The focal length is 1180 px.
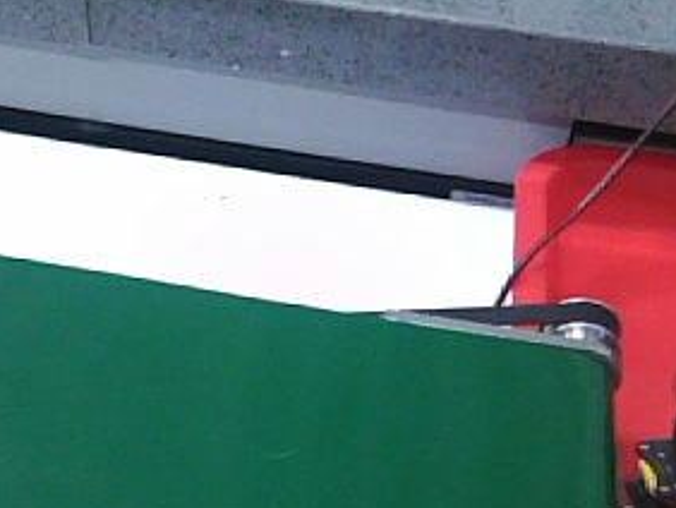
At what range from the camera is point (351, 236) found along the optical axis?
541 millimetres

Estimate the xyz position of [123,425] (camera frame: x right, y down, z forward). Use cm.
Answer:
(-6.5, 5.2, 35.1)

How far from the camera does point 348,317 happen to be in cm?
39.4

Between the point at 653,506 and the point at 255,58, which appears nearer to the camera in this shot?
the point at 653,506

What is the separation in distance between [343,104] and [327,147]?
2.7cm

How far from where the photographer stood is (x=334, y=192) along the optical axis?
565 mm

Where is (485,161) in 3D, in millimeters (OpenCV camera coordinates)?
(69, -43, 564)

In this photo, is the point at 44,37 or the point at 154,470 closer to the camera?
the point at 154,470

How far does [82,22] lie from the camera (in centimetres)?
52.7

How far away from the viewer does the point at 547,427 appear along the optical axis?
0.366m

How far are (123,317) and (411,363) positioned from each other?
0.313ft

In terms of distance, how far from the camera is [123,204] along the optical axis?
54.6cm

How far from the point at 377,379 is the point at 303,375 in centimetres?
2.4

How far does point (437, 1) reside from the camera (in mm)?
515

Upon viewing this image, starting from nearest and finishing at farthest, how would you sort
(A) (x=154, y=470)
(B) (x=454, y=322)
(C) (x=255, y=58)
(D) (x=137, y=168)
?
(A) (x=154, y=470), (B) (x=454, y=322), (C) (x=255, y=58), (D) (x=137, y=168)

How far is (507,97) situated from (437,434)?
0.207 metres

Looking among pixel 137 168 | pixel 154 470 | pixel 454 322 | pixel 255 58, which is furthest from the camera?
pixel 137 168

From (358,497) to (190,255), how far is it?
0.208 meters

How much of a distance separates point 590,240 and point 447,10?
124 mm

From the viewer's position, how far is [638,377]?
48.6 centimetres

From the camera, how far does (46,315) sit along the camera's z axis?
1.256ft

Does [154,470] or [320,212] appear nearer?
[154,470]

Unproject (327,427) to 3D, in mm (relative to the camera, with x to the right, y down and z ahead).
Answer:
(-3, 53, 358)
